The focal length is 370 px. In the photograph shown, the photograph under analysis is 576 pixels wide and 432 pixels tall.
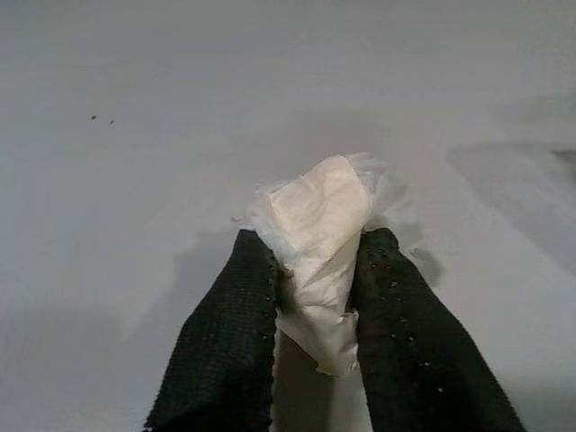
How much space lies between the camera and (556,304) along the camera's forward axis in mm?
104

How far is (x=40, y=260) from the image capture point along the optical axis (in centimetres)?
12.7

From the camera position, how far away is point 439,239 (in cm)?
11.4

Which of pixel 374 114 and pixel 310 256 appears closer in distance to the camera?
pixel 310 256

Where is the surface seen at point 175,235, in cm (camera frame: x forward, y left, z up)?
(13.0, 4.1, -0.8)

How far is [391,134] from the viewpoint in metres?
0.155

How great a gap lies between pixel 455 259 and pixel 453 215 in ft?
0.062

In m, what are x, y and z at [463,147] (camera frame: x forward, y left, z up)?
(0.147, -0.073, 0.027)

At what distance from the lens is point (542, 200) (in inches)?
5.05

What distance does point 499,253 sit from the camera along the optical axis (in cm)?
11.5

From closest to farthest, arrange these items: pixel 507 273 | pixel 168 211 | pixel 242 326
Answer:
1. pixel 242 326
2. pixel 507 273
3. pixel 168 211

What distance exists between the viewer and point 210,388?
2.18 inches

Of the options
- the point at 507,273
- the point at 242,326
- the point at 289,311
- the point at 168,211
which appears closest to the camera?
the point at 242,326

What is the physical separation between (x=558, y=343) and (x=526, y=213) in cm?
4.6

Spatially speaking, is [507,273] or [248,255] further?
[507,273]

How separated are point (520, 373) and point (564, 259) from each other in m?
0.043

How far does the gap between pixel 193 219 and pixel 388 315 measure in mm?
88

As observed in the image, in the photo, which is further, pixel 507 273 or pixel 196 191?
pixel 196 191

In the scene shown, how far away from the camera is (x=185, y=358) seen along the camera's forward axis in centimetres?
6.0

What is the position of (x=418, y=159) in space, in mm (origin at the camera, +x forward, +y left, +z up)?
(142, -52, 21)

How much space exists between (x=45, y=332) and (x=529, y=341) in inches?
5.59

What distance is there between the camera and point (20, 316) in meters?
0.115

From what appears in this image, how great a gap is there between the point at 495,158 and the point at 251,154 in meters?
0.098
